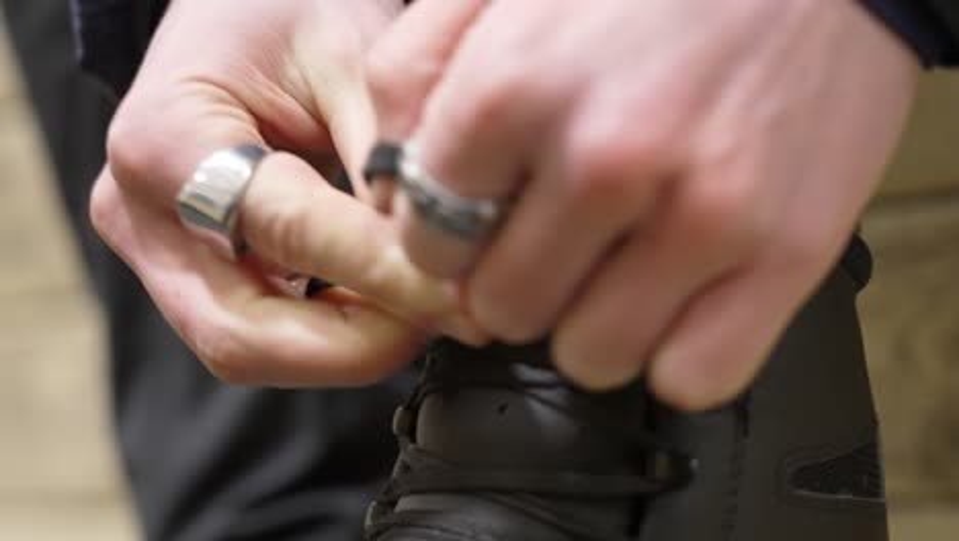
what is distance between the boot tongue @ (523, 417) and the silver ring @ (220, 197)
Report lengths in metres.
0.086
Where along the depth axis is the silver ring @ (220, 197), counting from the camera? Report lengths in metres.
0.526
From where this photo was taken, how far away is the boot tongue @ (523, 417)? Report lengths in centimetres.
51.3
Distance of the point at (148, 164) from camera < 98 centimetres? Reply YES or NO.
YES.
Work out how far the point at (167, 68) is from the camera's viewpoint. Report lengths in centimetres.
57.9
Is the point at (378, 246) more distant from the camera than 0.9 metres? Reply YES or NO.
NO.
